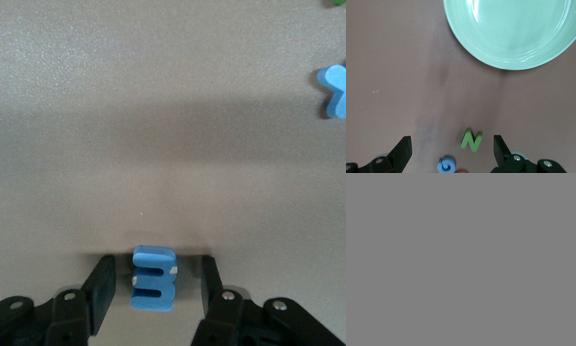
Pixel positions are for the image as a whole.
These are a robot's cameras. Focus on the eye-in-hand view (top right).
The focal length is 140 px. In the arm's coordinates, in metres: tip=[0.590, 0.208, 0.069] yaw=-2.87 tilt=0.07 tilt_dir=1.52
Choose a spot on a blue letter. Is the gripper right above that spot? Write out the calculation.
Blue letter: pixel (447, 164)
Where the gripper would land: (456, 114)
Gap right in the image ≈ -0.017 m
Gap up in the image ≈ -0.093 m
Image right, in the arm's axes = (cos(yaw), sin(yaw)) = (cos(-2.87), sin(-2.87)) = (-0.963, -0.268)
Image up, in the arm's axes = (-sin(yaw), cos(yaw)) = (0.268, -0.963)
Move = gap right * image right + gap up * image up = -0.017 * (-0.963, -0.268) + (-0.093) * (0.268, -0.963) = (-0.009, 0.094) m
Target = tip + move = (0.590, 0.208) + (-0.009, 0.094) = (0.581, 0.302) m
Length of the move = sqrt((-0.009)^2 + 0.094^2) = 0.094 m
Lined up (within 0.02 m)? 0.094 >= 0.02, so no
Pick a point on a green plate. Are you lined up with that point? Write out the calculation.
Green plate: pixel (507, 32)
Where the gripper would land: (456, 114)
Gap right in the image ≈ 0.081 m
Gap up in the image ≈ 0.131 m
Image right, in the arm's axes = (cos(yaw), sin(yaw)) = (cos(-2.87), sin(-2.87)) = (-0.963, -0.268)
Image up, in the arm's axes = (-sin(yaw), cos(yaw)) = (0.268, -0.963)
Move = gap right * image right + gap up * image up = 0.081 * (-0.963, -0.268) + 0.131 * (0.268, -0.963) = (-0.043, -0.148) m
Target = tip + move = (0.590, 0.208) + (-0.043, -0.148) = (0.547, 0.060) m
Length of the move = sqrt((-0.043)^2 + (-0.148)^2) = 0.154 m
Lined up (within 0.02 m)? 0.154 >= 0.02, so no
